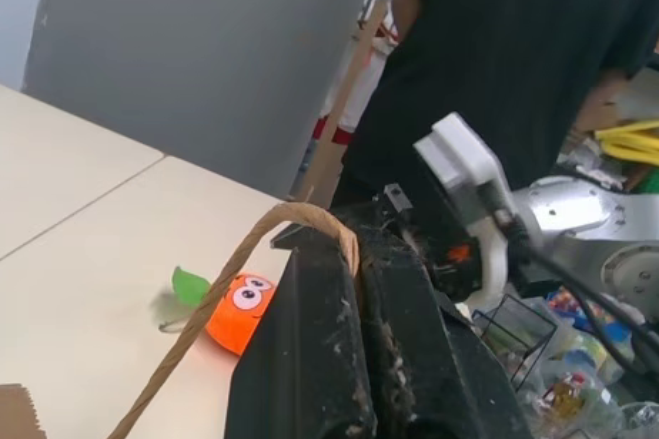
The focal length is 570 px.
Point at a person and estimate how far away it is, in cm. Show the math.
Location: (529, 17)
Edge pixels: (394, 4), (633, 75)
Size in the image = √((633 - 394)² + (75 - 4)²) = 249 px
Physical size ≈ 41.4 cm
Distance from the camera = focal length × physical size / size in the image = 570 × 41.4 / 249 = 94.8 cm
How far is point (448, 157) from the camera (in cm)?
28.5
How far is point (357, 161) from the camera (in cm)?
94.7
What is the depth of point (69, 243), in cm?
43.6
